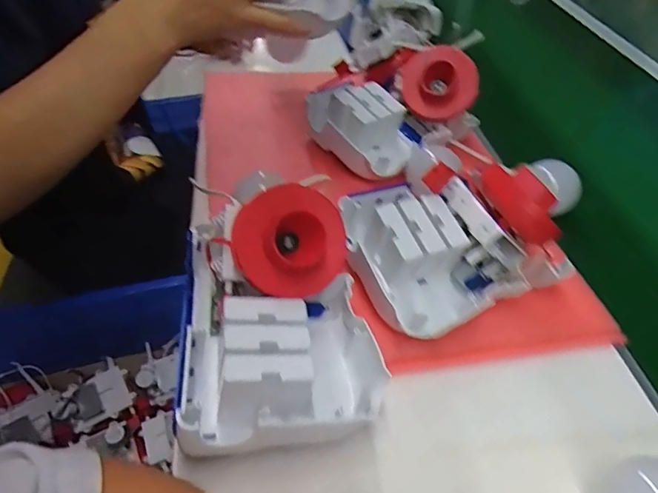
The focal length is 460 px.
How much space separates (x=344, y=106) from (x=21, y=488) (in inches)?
17.33

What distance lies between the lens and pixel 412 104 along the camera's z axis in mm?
573

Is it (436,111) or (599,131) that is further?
(599,131)

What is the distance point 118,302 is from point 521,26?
128.7 cm

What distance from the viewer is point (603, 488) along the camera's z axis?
1.044ft

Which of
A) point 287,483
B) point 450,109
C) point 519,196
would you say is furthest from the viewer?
point 450,109

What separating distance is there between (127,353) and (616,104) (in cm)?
143.1

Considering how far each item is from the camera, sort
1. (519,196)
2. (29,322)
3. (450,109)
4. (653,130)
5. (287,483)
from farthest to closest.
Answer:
(653,130)
(29,322)
(450,109)
(519,196)
(287,483)

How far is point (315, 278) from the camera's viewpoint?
0.354 metres

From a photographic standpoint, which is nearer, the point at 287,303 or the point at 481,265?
the point at 287,303

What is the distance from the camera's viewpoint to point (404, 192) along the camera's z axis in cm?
43.4

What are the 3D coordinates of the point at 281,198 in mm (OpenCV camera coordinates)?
(-34, -35, 335)

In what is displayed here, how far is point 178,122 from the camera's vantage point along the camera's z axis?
1.062m

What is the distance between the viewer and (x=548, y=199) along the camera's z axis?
1.310 ft

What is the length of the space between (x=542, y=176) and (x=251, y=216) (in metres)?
0.343

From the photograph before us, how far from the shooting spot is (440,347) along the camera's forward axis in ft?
1.302

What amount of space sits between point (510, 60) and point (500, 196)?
1139 millimetres

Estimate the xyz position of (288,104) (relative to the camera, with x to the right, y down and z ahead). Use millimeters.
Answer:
(-57, -202, 654)

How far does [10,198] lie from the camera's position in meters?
0.380

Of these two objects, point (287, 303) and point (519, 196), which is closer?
point (287, 303)

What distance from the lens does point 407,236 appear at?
395 mm

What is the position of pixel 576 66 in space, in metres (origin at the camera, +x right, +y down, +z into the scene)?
(0.717, -0.520, 1.337)

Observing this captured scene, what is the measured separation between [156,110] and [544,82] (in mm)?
1101
